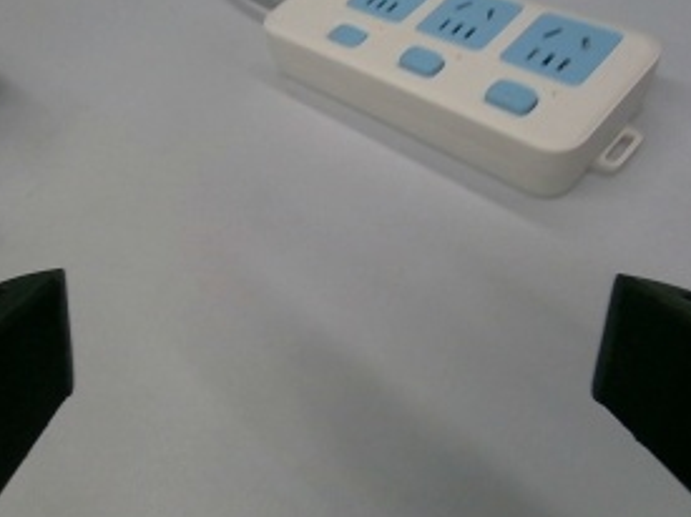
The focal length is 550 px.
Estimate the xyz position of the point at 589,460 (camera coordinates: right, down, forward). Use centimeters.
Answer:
(7.1, 6.0, 17.3)

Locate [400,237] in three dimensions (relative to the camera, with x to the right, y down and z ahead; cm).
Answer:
(2.1, -0.9, 22.5)

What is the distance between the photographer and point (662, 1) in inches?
10.59

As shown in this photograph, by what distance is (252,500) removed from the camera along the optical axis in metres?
0.18

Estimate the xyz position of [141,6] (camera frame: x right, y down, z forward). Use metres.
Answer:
(-0.139, -0.173, 0.355)

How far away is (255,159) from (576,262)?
146 millimetres

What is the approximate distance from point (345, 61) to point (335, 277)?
0.10 meters

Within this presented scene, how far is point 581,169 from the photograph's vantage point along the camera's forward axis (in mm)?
216

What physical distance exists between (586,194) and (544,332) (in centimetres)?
6.1

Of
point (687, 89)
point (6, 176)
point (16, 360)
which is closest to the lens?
point (16, 360)

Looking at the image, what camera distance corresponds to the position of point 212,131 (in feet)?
0.91

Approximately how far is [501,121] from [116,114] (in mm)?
210

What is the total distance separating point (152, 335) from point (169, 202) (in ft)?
0.23

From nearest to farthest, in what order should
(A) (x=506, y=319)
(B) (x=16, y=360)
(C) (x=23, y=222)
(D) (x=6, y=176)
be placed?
1. (B) (x=16, y=360)
2. (A) (x=506, y=319)
3. (C) (x=23, y=222)
4. (D) (x=6, y=176)

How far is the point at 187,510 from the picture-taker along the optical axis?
0.18 metres

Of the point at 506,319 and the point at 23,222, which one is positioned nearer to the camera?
the point at 506,319

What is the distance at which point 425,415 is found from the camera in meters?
0.19

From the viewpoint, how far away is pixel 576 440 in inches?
6.96

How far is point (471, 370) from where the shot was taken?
19.2cm

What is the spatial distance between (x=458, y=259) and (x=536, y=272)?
27mm

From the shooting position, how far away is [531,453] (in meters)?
0.18

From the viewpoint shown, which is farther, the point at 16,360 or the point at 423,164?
the point at 423,164

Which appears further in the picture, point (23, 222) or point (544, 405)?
point (23, 222)
